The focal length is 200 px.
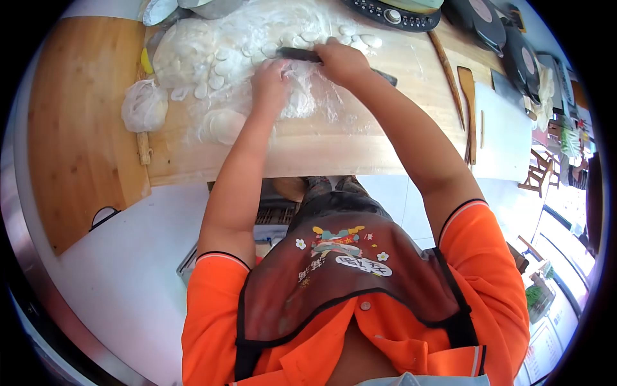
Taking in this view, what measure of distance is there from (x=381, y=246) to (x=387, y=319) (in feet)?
0.40

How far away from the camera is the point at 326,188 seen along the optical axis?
3.575 feet

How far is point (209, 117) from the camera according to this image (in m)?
0.41

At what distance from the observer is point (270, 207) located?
1.25 metres

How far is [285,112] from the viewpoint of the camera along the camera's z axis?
15.98 inches

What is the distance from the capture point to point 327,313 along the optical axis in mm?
159

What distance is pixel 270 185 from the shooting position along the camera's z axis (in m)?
1.13

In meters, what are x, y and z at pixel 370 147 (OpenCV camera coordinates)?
(0.165, -0.128, 0.430)

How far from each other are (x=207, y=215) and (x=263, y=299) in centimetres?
16.4

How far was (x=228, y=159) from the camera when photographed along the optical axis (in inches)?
12.26

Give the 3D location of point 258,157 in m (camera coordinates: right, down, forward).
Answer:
(-0.069, -0.076, 0.320)

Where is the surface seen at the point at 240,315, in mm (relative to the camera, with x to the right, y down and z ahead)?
(-64, 122, 179)

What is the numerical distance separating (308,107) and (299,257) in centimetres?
31.5

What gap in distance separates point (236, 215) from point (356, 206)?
1.034ft

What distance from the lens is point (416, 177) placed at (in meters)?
0.26

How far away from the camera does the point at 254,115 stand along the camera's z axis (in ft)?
1.06
